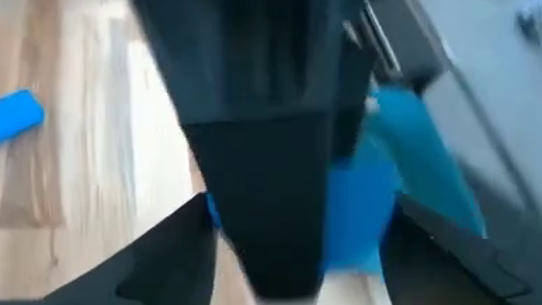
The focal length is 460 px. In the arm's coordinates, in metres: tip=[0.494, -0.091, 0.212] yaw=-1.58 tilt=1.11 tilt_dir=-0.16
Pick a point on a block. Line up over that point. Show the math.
Block: at (361, 217)
Where the gripper would land: below the picture
Offset right in the picture ~ 0.009 m
Offset up in the picture ~ -0.009 m (measured in the arm's xy plane; from this camera angle, the point appears above the landing spot)
Picture right, in the arm's axes = (cos(yaw), sin(yaw)) = (cos(-1.58), sin(-1.58)) = (-0.009, -1.000)
Picture up, in the arm's axes = (-sin(yaw), cos(yaw)) = (1.000, -0.009)
Move = offset right * picture right + offset up * picture up = 0.009 * (-0.009, -1.000) + (-0.009) * (1.000, -0.009) = (-0.009, -0.009) m
New position = tip + move = (0.494, -0.091) + (-0.009, -0.009) = (0.485, -0.100) m
Length of the move = sqrt((-0.009)**2 + (-0.009)**2) = 0.013 m
Lined up before moving (within 0.02 m)? 0.013 < 0.02, so yes
